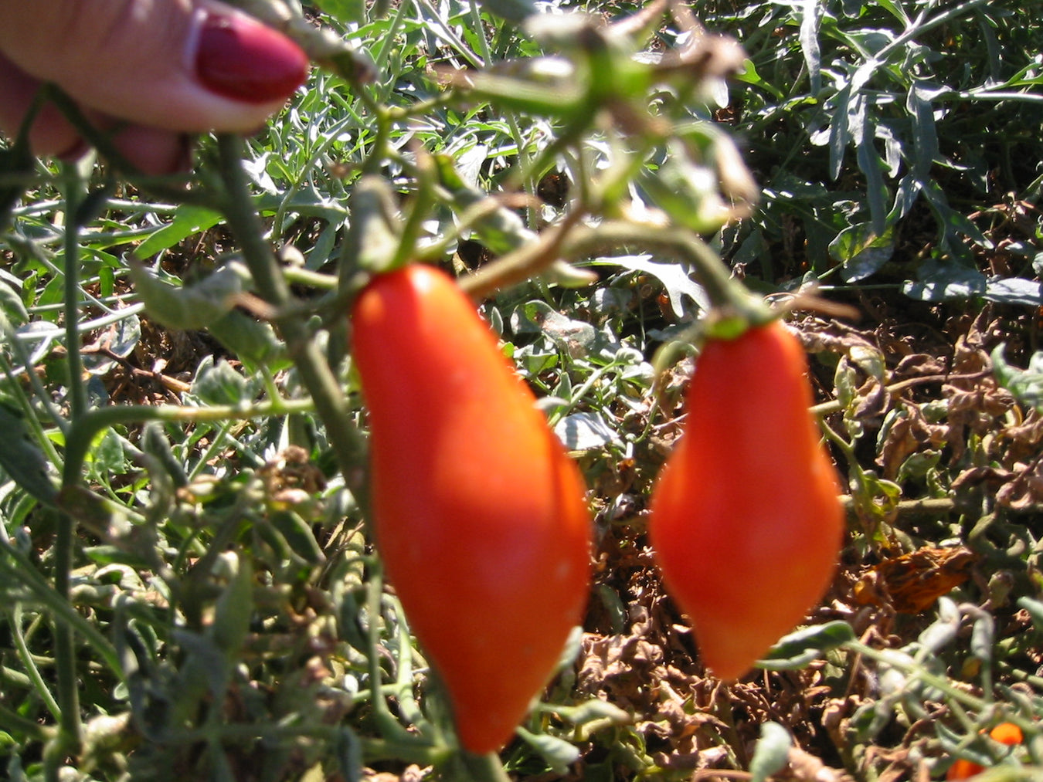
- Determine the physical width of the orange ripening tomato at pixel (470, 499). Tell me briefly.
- Around 0.029 m, I'd say.
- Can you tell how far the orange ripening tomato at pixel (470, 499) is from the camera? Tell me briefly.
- Approximately 0.190 m.
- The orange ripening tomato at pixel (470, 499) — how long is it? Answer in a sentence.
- My estimate is 0.064 m.
